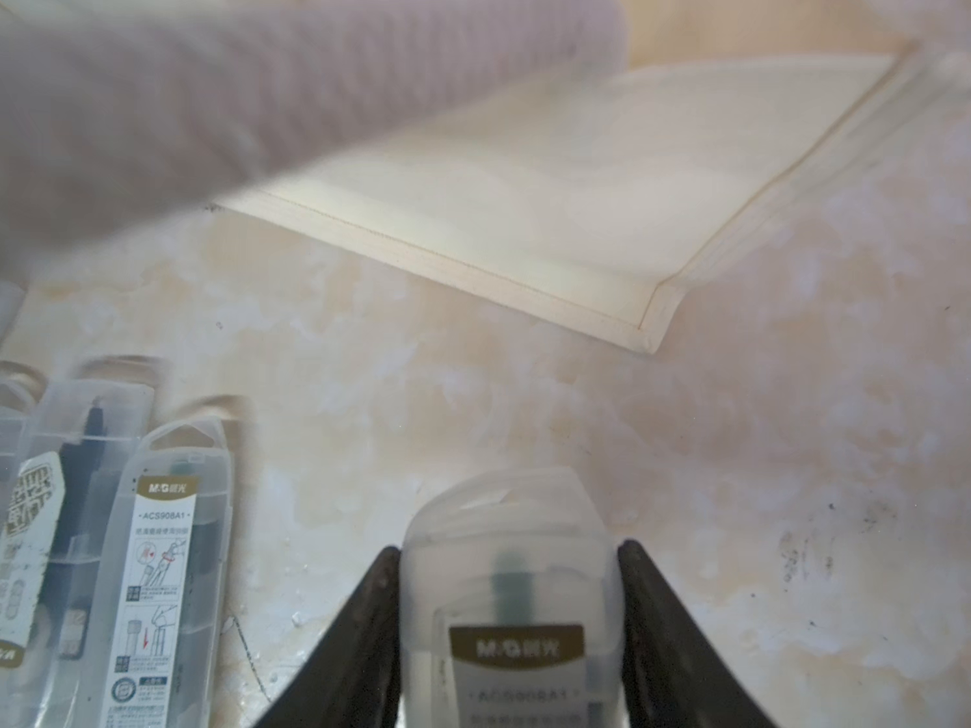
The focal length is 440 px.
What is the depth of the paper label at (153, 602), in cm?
17.3
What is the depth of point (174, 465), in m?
0.179
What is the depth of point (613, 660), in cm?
7.6
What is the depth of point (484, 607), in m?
0.075
